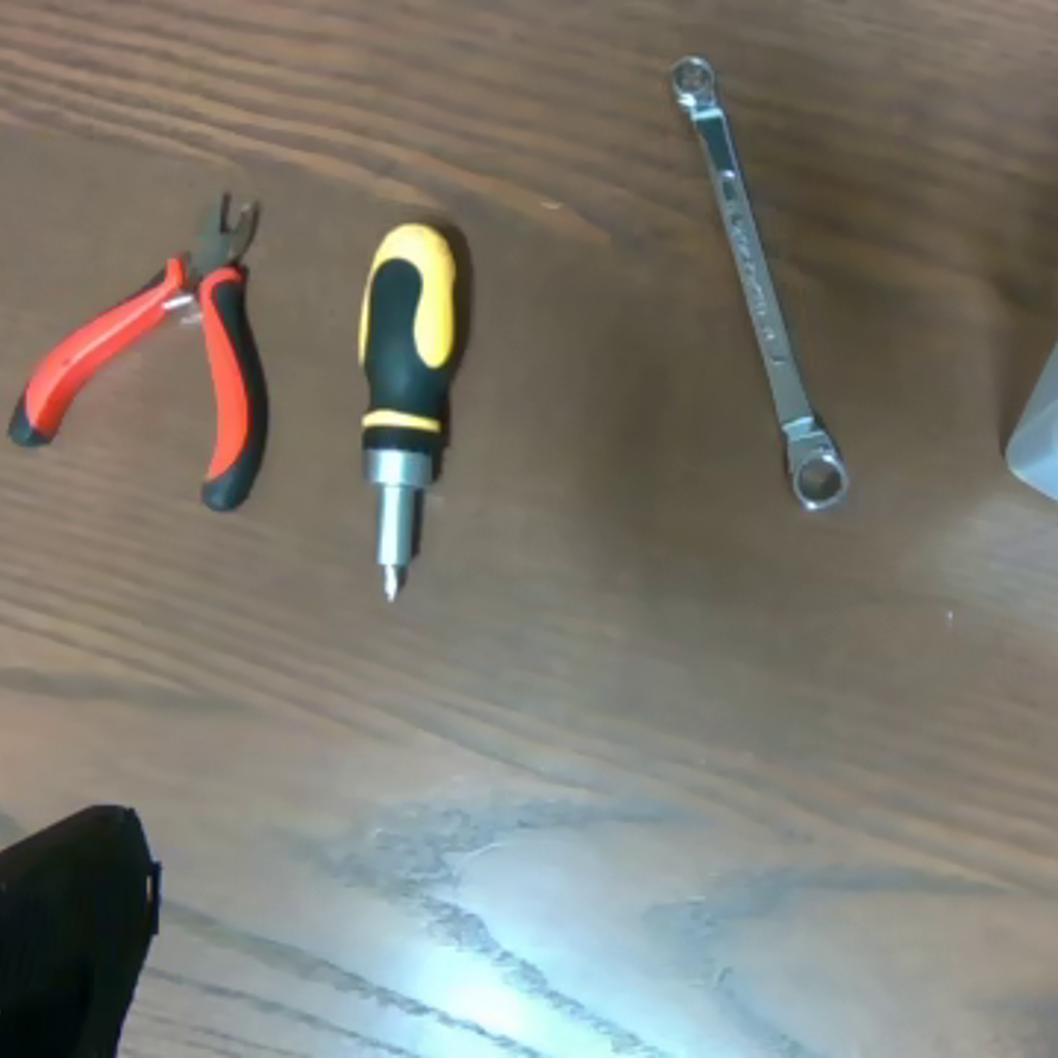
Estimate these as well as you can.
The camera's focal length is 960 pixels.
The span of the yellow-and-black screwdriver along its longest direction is 4.3 in.
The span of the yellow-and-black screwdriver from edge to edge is 1.0 in.
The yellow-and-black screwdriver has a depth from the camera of 11.8 in.
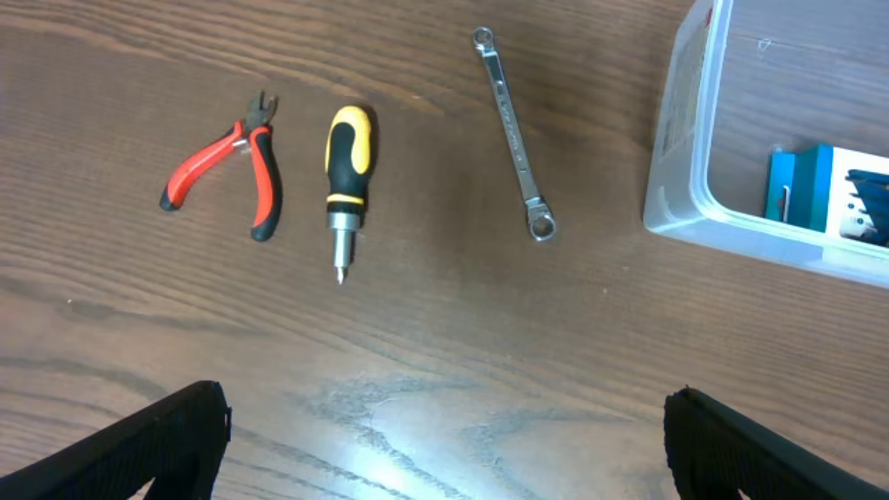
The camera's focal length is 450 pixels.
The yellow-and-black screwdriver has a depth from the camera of 11.8 in.
